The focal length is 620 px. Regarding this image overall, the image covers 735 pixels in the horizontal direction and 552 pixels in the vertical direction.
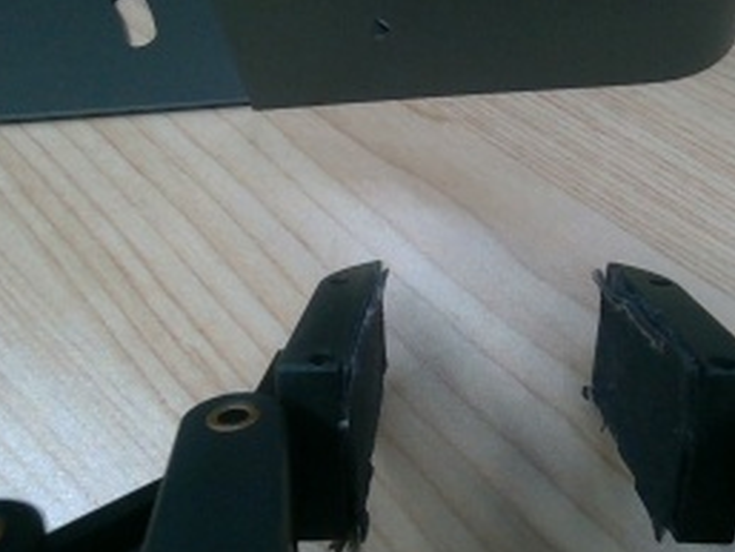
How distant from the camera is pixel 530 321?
114 mm

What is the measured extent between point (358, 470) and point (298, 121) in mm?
94

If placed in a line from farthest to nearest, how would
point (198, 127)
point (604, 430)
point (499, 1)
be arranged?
point (198, 127) → point (499, 1) → point (604, 430)

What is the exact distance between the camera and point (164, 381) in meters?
0.119

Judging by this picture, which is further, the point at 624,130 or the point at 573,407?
the point at 624,130

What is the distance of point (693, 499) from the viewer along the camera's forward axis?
0.215 feet

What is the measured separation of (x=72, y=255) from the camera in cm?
13.7

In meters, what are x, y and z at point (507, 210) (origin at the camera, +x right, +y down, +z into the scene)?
(0.029, -0.014, 0.127)

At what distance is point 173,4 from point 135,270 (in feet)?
0.270

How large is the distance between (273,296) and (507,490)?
0.058m

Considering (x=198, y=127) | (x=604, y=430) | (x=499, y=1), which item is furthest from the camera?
(x=198, y=127)

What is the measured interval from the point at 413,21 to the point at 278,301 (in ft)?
0.207

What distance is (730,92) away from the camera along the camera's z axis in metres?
0.134

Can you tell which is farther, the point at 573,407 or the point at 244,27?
the point at 244,27

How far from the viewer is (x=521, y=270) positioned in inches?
4.71

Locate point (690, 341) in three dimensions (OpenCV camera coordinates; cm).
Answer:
(3.6, 0.7, 6.6)

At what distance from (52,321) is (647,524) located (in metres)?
0.116

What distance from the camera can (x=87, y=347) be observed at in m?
0.125

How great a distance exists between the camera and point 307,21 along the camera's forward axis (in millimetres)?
128

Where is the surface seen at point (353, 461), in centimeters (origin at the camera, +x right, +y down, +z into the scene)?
(-0.2, 2.2, 7.3)

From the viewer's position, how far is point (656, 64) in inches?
5.29

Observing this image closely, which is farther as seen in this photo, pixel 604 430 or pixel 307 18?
pixel 307 18

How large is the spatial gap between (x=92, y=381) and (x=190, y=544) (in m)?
0.077
